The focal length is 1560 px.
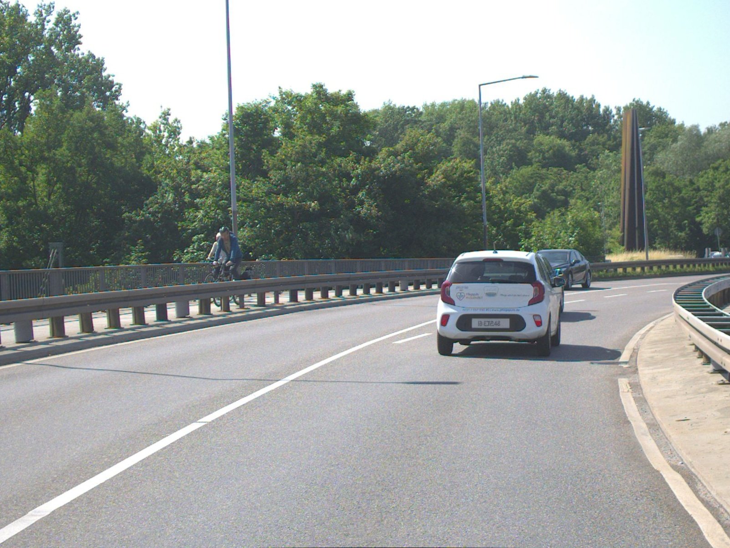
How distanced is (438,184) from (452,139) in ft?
14.3

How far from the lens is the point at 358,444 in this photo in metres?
12.0

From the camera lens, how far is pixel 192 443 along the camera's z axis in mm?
11775

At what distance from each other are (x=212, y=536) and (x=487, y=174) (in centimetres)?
6300

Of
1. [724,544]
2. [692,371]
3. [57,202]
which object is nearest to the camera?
[724,544]

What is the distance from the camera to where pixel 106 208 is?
7745 centimetres

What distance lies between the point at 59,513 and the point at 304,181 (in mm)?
60007

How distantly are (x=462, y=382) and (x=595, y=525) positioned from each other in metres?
8.68

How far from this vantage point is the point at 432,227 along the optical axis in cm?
6698

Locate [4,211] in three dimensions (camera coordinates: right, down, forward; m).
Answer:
(-17.32, -2.97, 75.18)

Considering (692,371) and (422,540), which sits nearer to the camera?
(422,540)

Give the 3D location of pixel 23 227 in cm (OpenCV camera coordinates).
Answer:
(-1619, -220, 7435)

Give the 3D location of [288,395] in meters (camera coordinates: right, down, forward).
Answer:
(-0.77, 1.22, 15.77)

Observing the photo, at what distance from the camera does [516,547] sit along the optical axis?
792cm

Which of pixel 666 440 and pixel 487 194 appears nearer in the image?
pixel 666 440

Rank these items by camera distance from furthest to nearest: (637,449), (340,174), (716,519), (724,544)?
(340,174) → (637,449) → (716,519) → (724,544)

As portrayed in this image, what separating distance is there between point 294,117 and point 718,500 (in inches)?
2495

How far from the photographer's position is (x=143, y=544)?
25.9 feet

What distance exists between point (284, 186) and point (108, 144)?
14.4 m

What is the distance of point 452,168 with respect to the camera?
221ft

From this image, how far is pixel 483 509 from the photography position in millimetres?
9060

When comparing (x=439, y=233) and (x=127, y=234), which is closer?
(x=439, y=233)

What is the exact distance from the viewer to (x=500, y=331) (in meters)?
21.3
